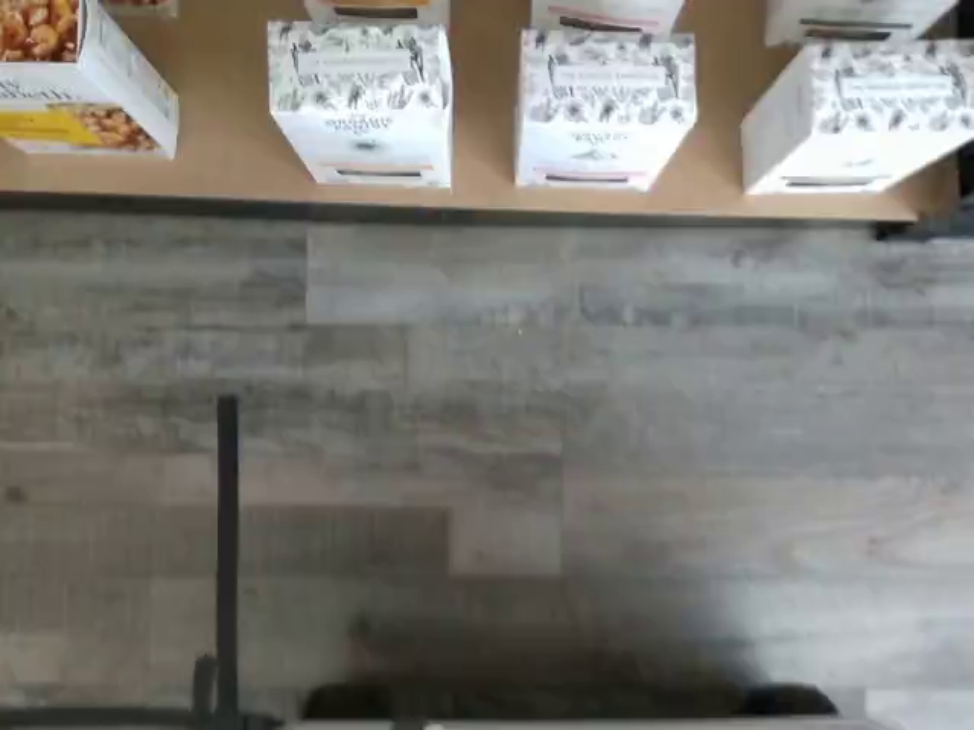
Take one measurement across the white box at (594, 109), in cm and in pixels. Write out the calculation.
Actual size ≈ 12.2 cm
Opposite edges: (519, 106), (696, 115)
Size in the image = sqrt((696 - 519)^2 + (115 - 106)^2) = 177 px
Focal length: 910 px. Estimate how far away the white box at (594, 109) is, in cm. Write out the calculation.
Distance = focal length * actual size / size in the image = 910 * 12.2 / 177 = 62.7 cm
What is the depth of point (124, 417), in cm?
86.9
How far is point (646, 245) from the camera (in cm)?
88.8
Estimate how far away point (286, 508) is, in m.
0.866
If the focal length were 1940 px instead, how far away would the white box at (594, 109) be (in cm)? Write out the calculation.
Distance = focal length * actual size / size in the image = 1940 * 12.2 / 177 = 133.7 cm
